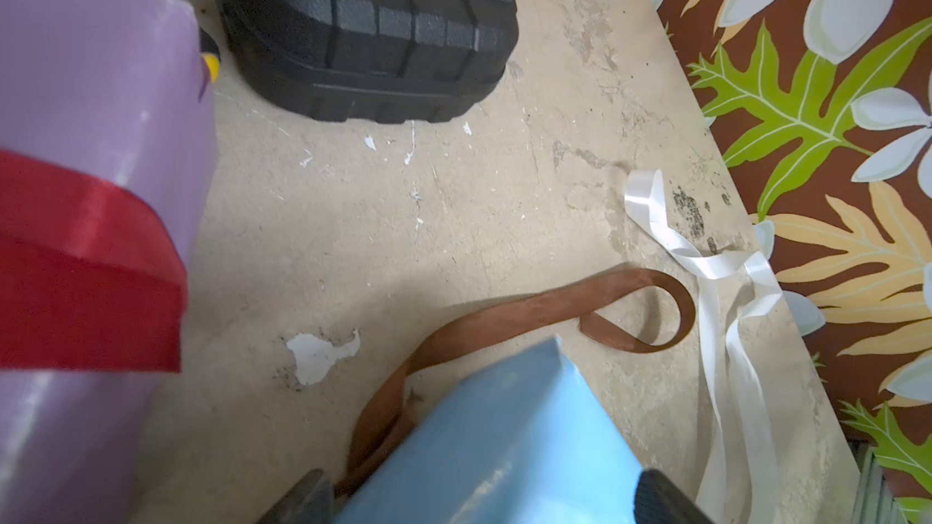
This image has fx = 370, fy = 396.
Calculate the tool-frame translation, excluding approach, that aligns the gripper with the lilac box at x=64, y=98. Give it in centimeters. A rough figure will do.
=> The end effector points straight at the lilac box at x=64, y=98 after shifting 9 centimeters to the left and 9 centimeters up.
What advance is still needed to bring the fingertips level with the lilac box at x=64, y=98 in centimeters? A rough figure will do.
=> For the fingertips to be even with the lilac box at x=64, y=98, the arm must advance 2 centimeters.
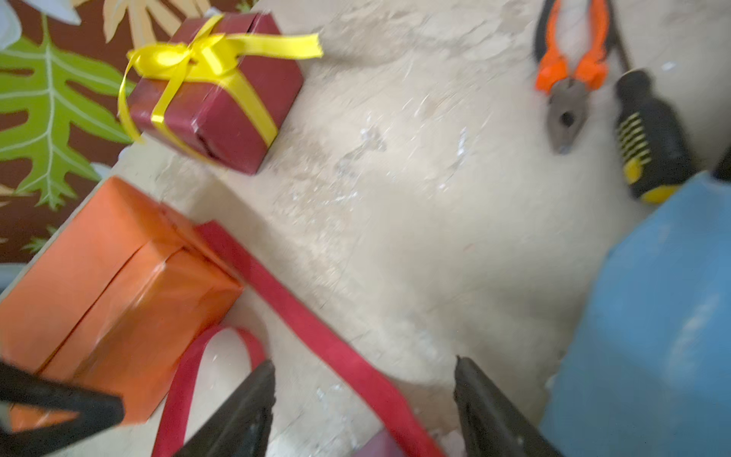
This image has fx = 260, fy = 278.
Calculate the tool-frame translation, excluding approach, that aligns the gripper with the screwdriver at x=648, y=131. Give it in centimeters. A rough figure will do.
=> The end effector points straight at the screwdriver at x=648, y=131 after shifting 17 centimeters to the right and 7 centimeters up.
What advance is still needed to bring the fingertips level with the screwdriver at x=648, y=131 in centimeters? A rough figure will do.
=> For the fingertips to be even with the screwdriver at x=648, y=131, the arm must advance 10 centimeters.
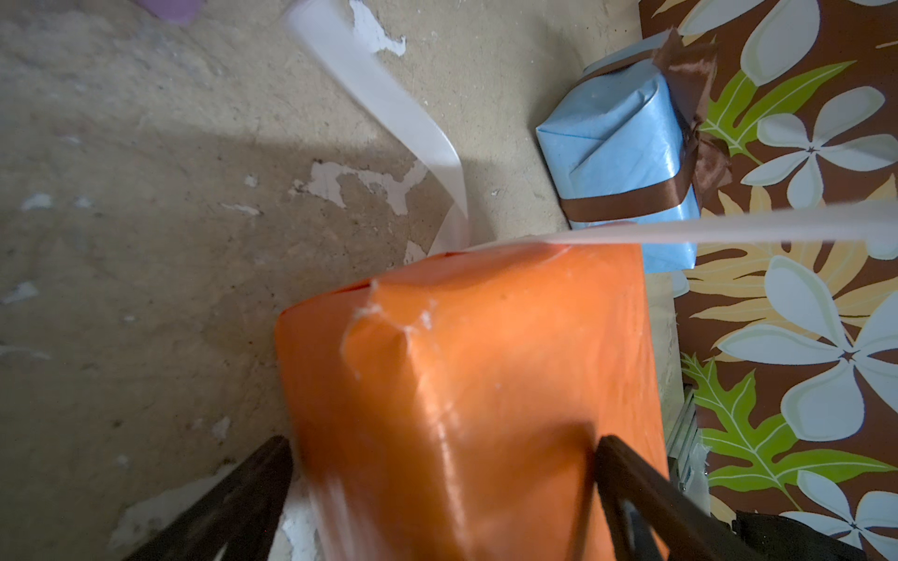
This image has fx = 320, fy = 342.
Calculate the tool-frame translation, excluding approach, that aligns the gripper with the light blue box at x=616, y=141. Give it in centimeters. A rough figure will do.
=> The end effector points straight at the light blue box at x=616, y=141 after shifting 11 centimeters to the right and 7 centimeters up.
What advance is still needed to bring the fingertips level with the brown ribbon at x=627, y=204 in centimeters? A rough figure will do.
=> For the fingertips to be even with the brown ribbon at x=627, y=204, the arm must advance 16 centimeters.
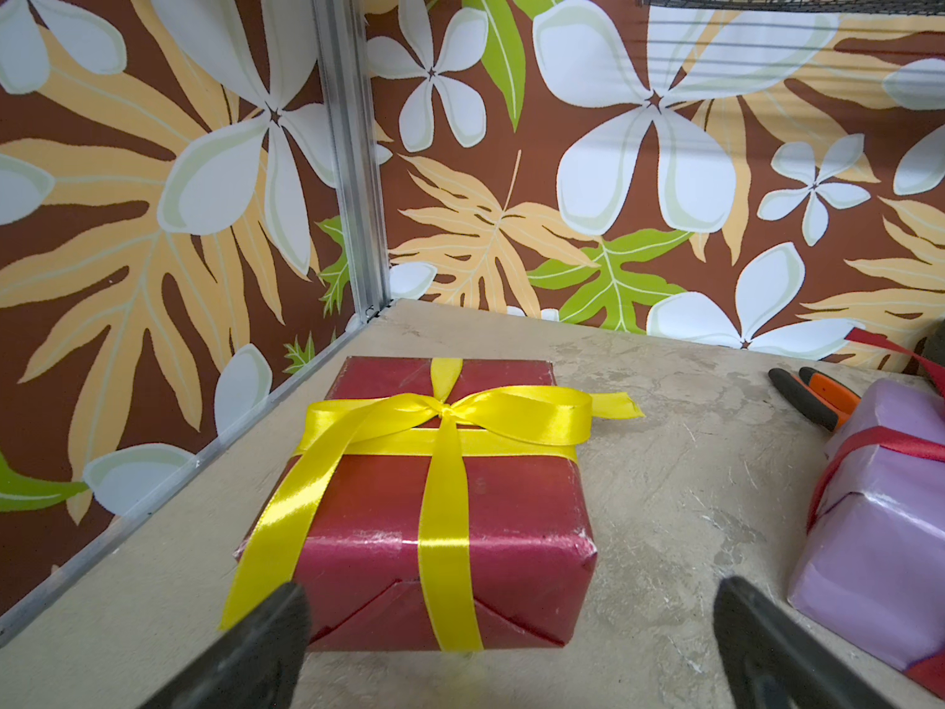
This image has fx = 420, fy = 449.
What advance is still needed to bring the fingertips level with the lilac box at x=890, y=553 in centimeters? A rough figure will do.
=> For the fingertips to be even with the lilac box at x=890, y=553, the arm must advance 7 centimeters.
